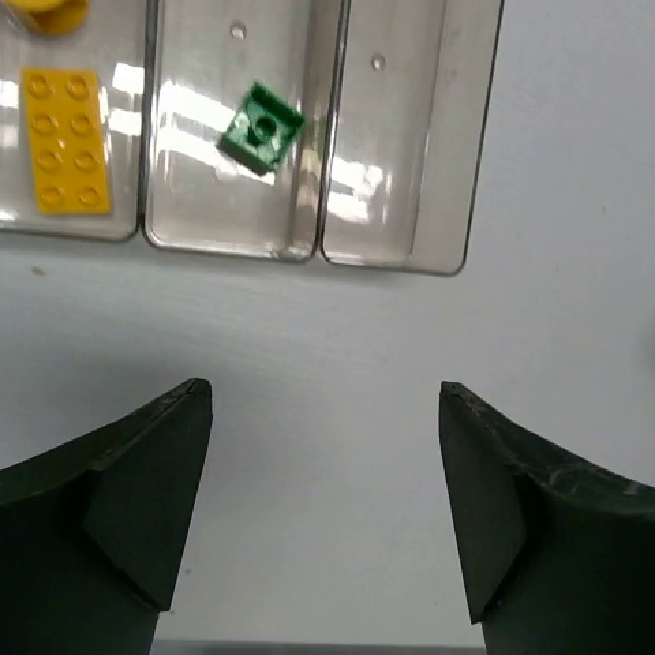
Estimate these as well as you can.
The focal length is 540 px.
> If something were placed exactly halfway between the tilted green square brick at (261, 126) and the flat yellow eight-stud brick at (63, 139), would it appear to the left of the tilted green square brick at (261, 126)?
yes
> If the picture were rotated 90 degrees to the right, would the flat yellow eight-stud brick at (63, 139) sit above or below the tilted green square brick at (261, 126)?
above
